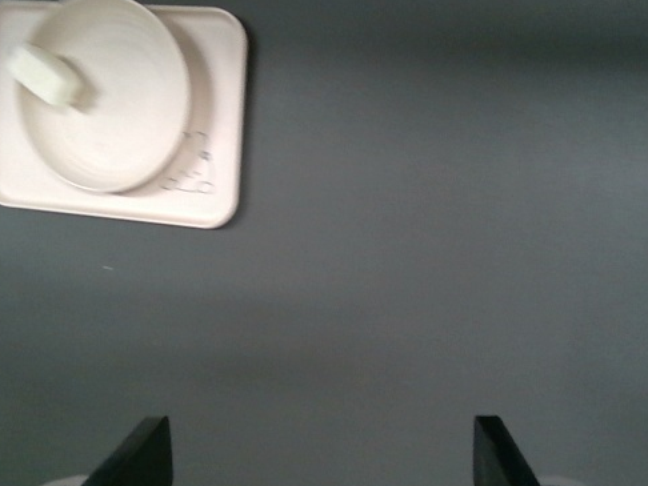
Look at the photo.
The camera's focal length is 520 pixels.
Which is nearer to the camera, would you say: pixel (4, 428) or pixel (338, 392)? Pixel (338, 392)
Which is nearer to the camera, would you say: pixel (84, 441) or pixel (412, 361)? Pixel (412, 361)
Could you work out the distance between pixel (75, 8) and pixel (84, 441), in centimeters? About 48.7 cm
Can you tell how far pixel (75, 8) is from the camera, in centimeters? About 55.6 cm
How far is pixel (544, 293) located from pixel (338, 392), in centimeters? About 23.4 cm
